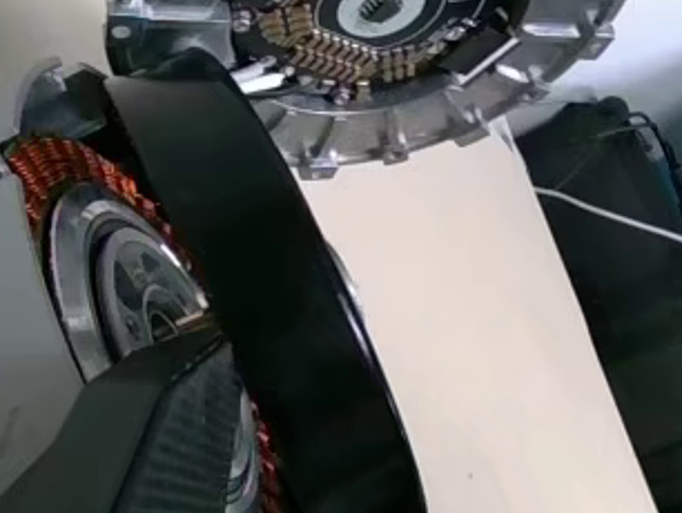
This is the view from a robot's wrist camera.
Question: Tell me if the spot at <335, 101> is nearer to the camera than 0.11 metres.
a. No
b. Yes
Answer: a

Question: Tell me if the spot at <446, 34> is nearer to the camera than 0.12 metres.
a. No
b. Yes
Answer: a

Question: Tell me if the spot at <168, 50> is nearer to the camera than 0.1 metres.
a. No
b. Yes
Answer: a

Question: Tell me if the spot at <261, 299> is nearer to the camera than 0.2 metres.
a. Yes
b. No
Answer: a

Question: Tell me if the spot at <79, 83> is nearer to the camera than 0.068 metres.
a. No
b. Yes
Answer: a

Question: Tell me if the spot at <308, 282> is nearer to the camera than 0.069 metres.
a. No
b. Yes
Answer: a

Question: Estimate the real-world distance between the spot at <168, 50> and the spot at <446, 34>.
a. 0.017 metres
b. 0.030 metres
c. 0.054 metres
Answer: c

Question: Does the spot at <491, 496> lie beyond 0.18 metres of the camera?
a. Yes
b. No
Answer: a

